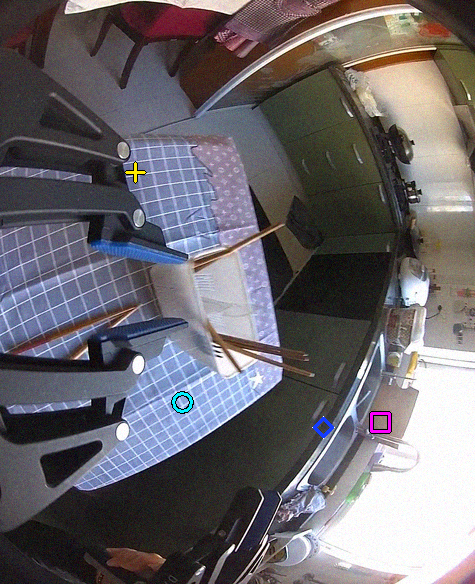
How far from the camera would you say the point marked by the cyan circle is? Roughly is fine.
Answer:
38 cm
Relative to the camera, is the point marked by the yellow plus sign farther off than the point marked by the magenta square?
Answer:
no
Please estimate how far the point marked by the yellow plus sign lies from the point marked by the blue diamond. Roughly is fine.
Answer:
90 cm
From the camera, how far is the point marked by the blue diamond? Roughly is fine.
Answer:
65 cm
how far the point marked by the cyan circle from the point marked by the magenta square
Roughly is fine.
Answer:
115 cm
